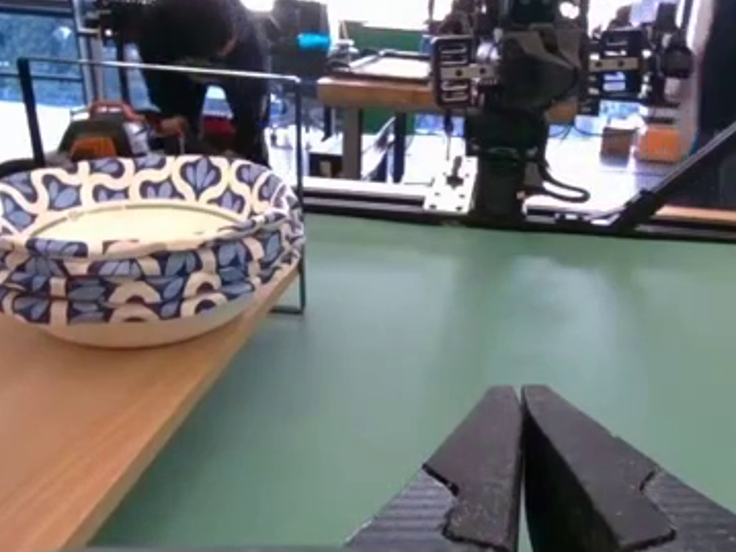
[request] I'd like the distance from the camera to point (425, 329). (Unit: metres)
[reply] Approx. 0.529 metres.
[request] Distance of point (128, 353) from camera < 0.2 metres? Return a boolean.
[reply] False
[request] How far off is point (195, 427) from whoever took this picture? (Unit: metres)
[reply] Approx. 0.405 metres.
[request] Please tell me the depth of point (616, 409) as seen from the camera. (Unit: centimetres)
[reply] Approx. 42.2 centimetres.
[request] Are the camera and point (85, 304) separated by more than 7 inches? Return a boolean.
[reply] True
